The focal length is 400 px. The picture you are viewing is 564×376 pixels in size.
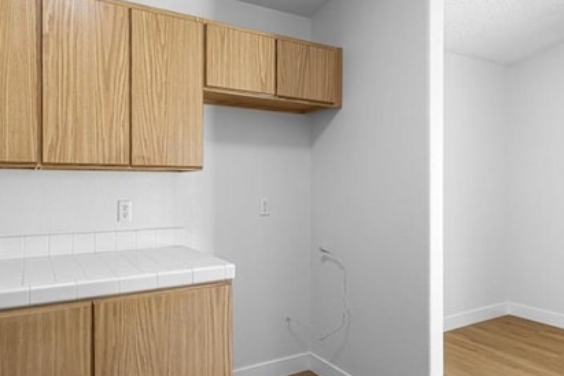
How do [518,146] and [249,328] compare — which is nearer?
[249,328]

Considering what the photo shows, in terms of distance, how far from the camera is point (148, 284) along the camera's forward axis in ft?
5.02

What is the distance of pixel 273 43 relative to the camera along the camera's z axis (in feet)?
7.57

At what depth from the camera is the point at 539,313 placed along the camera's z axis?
403cm

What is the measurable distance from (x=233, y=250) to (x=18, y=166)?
134 centimetres

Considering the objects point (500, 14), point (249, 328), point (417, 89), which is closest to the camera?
point (417, 89)

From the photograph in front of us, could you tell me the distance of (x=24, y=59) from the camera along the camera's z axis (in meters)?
1.52

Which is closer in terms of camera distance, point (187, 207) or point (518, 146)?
point (187, 207)

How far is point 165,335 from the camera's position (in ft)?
5.07

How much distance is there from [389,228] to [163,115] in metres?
1.33

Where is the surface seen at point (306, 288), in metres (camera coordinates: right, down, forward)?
(0.16, 0.71, 2.85)

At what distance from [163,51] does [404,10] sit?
1237 millimetres

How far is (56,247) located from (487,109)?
12.7 feet

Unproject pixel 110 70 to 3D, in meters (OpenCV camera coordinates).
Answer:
(-0.77, -0.52, 1.72)

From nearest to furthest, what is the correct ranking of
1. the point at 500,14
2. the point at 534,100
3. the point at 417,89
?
1. the point at 417,89
2. the point at 500,14
3. the point at 534,100

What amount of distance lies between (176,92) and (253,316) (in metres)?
1.49

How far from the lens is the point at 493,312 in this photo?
4.10m

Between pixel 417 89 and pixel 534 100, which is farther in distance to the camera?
pixel 534 100

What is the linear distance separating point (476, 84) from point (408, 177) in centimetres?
230

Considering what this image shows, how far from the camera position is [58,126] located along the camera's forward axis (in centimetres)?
160

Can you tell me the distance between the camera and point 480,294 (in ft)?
13.1

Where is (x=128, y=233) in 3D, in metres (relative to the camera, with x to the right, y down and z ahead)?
(-0.84, 0.25, 2.08)

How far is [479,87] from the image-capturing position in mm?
4010
